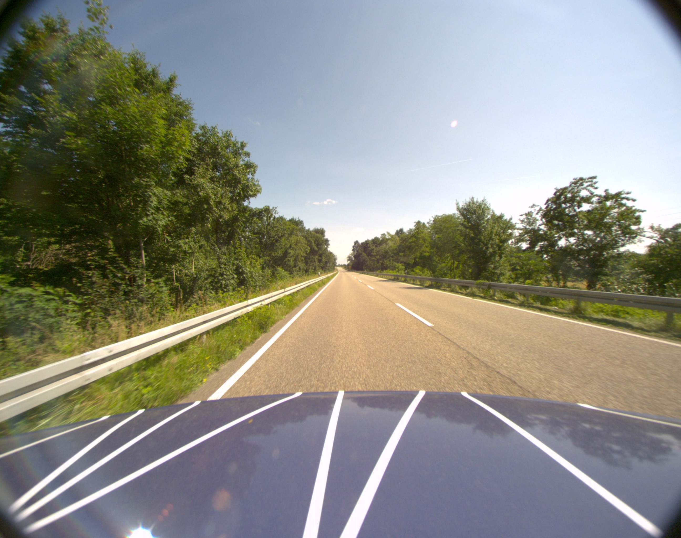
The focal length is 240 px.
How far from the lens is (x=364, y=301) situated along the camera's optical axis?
12.1 metres

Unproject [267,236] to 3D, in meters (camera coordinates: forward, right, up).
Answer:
(30.29, -9.40, 4.51)

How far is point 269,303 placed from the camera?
8369 millimetres

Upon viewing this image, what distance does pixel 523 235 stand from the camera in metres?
12.6

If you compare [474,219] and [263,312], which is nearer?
[263,312]

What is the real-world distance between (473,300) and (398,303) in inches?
140

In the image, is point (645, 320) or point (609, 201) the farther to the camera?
point (609, 201)

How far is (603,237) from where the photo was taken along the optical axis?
10.9 metres

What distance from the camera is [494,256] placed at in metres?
17.4

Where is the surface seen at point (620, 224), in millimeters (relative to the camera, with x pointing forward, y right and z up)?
(10701, 12457, 2102)

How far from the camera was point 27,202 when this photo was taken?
24.4ft

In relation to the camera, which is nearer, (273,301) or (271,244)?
(273,301)

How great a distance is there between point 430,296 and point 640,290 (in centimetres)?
1006

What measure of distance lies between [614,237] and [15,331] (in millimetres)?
20114

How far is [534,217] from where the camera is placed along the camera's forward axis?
15.9 metres

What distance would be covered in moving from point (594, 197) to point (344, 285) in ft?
57.7

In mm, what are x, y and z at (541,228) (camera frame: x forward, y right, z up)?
(16043, 13408, 2867)

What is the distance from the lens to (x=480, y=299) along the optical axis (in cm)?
1130

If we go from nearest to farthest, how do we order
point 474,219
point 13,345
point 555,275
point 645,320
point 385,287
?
point 13,345, point 645,320, point 555,275, point 474,219, point 385,287

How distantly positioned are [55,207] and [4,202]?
170 centimetres

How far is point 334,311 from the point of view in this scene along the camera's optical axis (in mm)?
9522

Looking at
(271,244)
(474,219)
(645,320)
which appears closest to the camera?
(645,320)

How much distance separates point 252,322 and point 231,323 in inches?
28.8
